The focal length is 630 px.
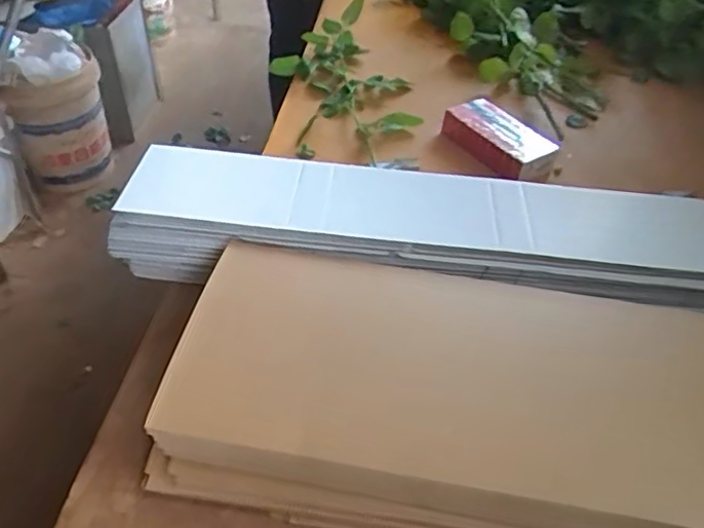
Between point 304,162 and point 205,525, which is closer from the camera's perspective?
point 205,525

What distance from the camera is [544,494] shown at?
0.443 m

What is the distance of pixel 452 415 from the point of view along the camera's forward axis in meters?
0.487

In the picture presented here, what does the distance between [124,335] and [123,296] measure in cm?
13.3

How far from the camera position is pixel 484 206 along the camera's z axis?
2.334ft

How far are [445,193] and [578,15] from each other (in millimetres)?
716

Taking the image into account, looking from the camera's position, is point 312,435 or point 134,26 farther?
point 134,26

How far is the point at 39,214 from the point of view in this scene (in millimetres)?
1733

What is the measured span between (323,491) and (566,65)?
903 mm

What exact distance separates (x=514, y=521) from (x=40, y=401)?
4.082ft

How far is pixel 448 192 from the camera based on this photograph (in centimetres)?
70.3

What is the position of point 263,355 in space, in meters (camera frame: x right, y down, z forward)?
(-0.073, 0.075, 0.519)

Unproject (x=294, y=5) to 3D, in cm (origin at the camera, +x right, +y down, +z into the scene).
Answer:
(-14.0, -62.4, 153.0)

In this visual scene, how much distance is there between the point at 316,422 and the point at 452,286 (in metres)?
0.192

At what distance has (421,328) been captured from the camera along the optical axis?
21.41 inches

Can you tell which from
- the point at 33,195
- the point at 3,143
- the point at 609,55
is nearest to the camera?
the point at 609,55

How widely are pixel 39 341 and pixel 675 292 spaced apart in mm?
1321

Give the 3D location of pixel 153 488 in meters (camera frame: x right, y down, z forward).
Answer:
(-0.152, 0.172, 0.485)

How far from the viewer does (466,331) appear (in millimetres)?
543

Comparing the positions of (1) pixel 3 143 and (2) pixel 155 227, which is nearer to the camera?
(2) pixel 155 227

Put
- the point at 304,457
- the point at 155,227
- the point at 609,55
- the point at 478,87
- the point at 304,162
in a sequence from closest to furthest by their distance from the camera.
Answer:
the point at 304,457, the point at 155,227, the point at 304,162, the point at 478,87, the point at 609,55

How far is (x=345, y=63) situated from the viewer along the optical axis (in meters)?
1.072

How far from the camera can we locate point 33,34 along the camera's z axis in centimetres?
166.9
